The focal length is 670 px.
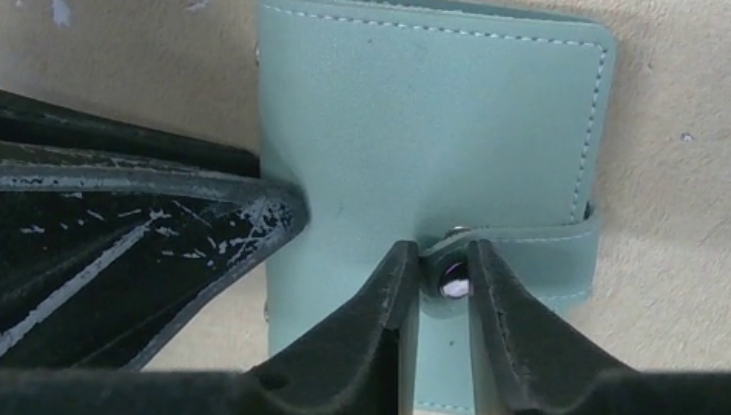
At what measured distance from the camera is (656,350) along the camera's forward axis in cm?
17.2

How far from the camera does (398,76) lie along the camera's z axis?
0.457 ft

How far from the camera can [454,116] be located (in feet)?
0.461

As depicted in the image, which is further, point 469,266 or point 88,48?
point 88,48

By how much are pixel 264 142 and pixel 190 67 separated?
0.029m

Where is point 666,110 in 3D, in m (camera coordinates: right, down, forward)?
(0.068, -0.022, 0.143)

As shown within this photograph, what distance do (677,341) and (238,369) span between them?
0.424 ft

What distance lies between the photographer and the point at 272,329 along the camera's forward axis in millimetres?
185

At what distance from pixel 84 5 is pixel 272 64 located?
2.16 inches

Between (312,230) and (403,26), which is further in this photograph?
(312,230)

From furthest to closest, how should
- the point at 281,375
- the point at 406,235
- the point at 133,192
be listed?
the point at 406,235 → the point at 133,192 → the point at 281,375

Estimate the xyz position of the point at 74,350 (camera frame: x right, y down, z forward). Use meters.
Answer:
(-0.055, 0.027, 0.137)

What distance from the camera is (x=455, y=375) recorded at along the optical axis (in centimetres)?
17.1

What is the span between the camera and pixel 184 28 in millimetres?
165

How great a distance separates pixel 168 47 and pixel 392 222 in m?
0.070

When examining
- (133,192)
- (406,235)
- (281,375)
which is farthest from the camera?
(406,235)

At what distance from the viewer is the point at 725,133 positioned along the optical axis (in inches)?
5.58

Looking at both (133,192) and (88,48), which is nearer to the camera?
(133,192)

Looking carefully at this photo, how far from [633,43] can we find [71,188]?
0.374 feet

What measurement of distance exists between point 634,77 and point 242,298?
12.3cm

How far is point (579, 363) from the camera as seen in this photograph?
7.9 cm

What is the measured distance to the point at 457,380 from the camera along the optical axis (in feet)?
0.563

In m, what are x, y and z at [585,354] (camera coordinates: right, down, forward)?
(0.028, 0.019, 0.083)
